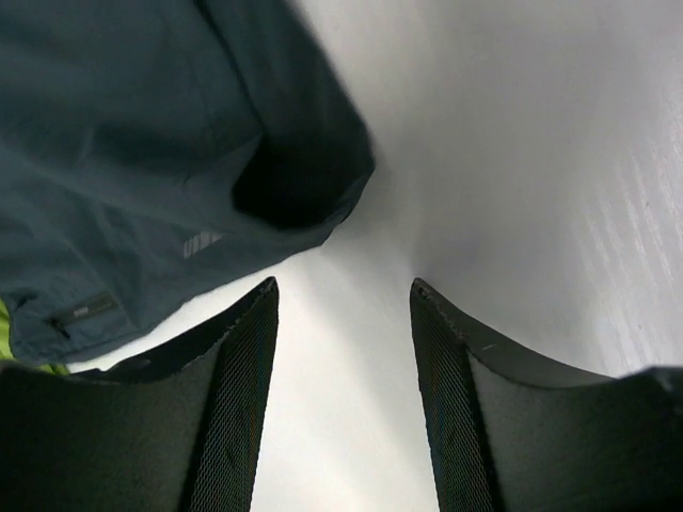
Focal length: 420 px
Q: I need to know: is point (614,40) nearer the camera than point (133,392) is?
A: No
Q: Compute the depth of point (187,70) in camera coordinates. Use a full sentence.
A: The scene depth at point (187,70) is 18.6cm.
Q: What's the depth to point (158,206)? Use a full sentence.
A: Seen from the camera, point (158,206) lies at a depth of 19.5cm.
Q: Please tell me the depth of point (330,400) as seen from the camera. Use a full sentence.
A: From the lens, point (330,400) is about 24.1cm away.
Q: Depth-wise, which is further back, point (216,328) or point (32,306)? Use a full sentence.
A: Of point (216,328) and point (32,306), the more distant from the viewpoint is point (32,306).
